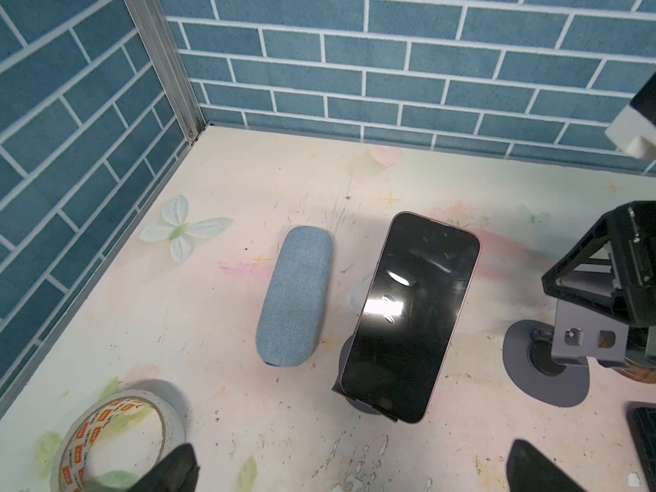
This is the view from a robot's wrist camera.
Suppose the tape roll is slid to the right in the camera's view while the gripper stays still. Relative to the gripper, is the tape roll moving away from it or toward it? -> Toward it
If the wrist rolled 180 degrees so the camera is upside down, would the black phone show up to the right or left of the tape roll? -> Left
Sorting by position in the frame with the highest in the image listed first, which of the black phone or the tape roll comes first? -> The black phone
